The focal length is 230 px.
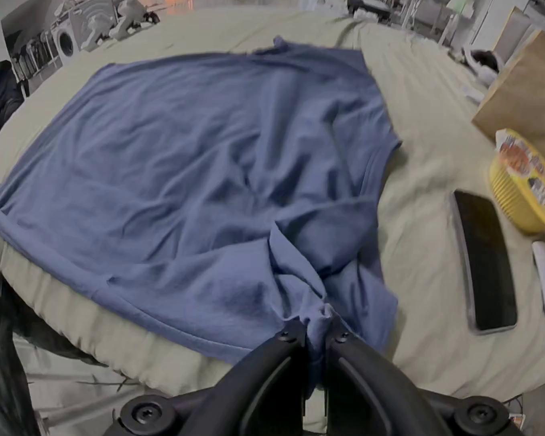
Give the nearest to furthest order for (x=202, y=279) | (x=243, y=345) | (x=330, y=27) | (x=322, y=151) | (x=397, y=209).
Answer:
(x=243, y=345) → (x=202, y=279) → (x=397, y=209) → (x=322, y=151) → (x=330, y=27)

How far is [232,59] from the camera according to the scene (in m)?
0.36

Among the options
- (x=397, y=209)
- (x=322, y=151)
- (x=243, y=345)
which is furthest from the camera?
(x=322, y=151)

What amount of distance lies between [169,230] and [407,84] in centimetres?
45.6

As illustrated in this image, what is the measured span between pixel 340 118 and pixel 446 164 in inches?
6.11

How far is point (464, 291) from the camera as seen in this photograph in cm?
15.5

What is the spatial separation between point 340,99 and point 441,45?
0.88 meters

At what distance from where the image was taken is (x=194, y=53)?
39.2 centimetres

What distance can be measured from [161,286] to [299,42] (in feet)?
1.74

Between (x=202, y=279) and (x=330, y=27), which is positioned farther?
(x=330, y=27)

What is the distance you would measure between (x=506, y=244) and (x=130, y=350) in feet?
1.36

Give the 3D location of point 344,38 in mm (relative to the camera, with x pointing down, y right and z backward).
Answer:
(-470, 161, -455)

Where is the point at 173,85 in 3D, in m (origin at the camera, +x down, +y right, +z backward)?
(-0.215, -0.171, -0.320)

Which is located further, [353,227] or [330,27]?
[330,27]

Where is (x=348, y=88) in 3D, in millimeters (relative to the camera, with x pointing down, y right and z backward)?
(-207, 111, -309)

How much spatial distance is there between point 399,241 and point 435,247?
4.2 centimetres

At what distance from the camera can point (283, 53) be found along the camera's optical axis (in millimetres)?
343

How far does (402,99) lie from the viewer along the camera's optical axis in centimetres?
30.6

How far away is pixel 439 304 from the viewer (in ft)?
0.50

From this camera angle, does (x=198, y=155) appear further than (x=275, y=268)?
Yes

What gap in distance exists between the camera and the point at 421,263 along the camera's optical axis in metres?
0.17

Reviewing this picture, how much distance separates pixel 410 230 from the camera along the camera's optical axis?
7.45 inches

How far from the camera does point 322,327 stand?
0.09 meters
